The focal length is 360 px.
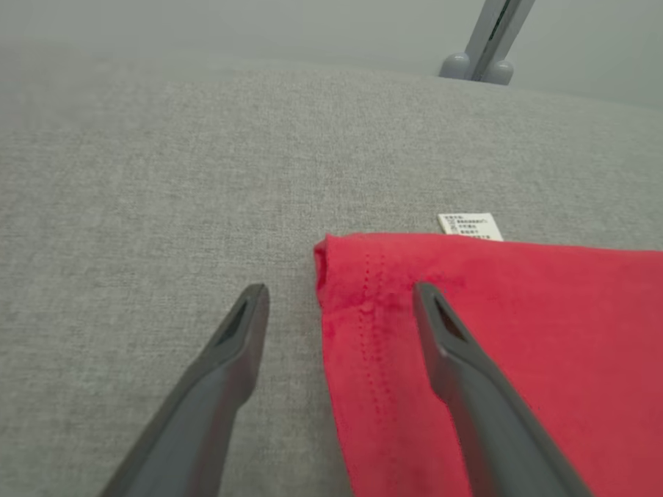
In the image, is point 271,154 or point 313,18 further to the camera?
point 313,18

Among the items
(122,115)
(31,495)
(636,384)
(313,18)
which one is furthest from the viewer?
(313,18)

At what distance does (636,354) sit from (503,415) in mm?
110

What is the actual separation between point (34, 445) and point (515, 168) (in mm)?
226

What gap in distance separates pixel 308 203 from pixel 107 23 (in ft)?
1.774

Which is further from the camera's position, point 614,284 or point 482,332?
point 614,284

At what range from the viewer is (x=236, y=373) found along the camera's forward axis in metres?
0.076

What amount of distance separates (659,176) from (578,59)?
0.453 meters

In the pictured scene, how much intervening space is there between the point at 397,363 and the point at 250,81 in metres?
0.182

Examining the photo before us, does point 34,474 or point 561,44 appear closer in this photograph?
point 34,474

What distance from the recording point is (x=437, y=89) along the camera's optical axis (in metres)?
0.244

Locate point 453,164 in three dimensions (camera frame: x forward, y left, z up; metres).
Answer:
(0.187, -0.063, 0.044)

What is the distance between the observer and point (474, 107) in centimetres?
23.3

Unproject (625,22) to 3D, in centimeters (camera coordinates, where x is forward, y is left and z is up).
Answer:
(49.3, -42.1, 32.7)

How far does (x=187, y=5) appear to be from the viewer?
492 mm

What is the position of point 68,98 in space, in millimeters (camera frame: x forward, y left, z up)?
(188, 133, 76)

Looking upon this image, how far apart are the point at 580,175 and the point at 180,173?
0.684 feet

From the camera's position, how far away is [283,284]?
0.434ft

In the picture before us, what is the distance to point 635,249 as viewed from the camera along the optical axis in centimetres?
16.4

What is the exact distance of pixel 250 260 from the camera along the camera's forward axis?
137mm

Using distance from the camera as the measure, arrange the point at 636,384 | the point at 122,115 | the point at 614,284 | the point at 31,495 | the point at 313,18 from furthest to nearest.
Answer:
1. the point at 313,18
2. the point at 122,115
3. the point at 614,284
4. the point at 636,384
5. the point at 31,495

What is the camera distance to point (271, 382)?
111mm

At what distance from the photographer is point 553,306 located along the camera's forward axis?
0.139 metres
